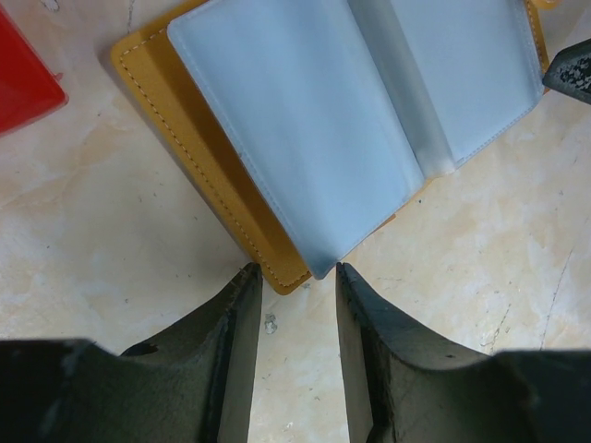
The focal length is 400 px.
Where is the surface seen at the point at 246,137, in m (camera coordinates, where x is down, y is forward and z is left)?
(-0.025, 0.122, 0.015)

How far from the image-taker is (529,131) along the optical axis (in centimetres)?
18.8

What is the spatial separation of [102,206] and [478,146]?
14.2cm

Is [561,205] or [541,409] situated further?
[561,205]

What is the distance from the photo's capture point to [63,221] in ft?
0.412

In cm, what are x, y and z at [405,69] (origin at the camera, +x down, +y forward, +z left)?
(-5.4, 14.1, -3.9)

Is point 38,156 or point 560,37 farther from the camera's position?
point 560,37

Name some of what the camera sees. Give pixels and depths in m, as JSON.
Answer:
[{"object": "card holder", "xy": [176, 120], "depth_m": 0.128}]

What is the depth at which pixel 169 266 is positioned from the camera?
141mm

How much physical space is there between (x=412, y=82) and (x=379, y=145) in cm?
2.5

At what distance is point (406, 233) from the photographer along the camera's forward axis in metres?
0.176

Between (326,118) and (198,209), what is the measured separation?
2.13 inches

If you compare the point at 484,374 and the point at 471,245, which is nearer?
the point at 484,374

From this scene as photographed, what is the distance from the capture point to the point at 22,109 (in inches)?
3.52

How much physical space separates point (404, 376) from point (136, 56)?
116 millimetres

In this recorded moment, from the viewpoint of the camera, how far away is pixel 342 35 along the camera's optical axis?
133mm

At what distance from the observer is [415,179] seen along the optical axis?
0.157 m

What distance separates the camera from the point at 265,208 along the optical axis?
0.474ft
